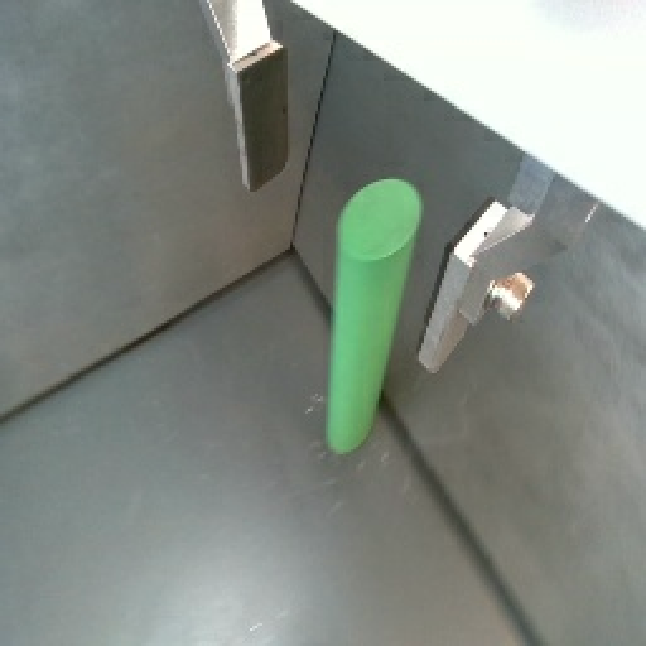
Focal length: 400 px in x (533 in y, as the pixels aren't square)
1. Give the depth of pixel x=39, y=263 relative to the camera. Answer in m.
I'd say 0.28m.
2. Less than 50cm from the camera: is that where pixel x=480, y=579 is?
Yes
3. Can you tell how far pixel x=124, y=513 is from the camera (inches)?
The camera is 10in from pixel x=124, y=513.
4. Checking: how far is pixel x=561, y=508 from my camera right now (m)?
0.22m.
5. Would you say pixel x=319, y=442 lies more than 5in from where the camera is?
Yes
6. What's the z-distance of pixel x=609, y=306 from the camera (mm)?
Roughly 215mm.
